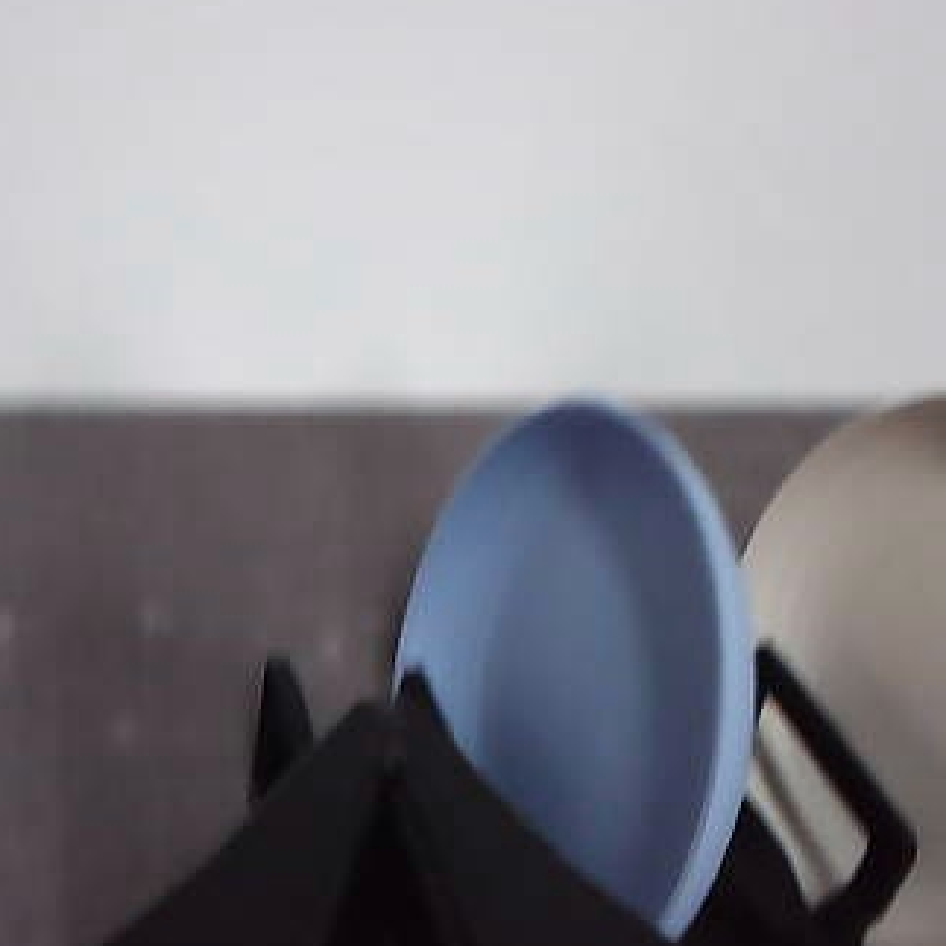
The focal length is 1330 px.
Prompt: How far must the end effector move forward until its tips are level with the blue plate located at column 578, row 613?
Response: 310 millimeters.

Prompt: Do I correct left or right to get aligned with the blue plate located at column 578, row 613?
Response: Right.

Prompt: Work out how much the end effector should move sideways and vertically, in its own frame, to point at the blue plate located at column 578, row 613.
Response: 67 millimeters right, 135 millimeters down.

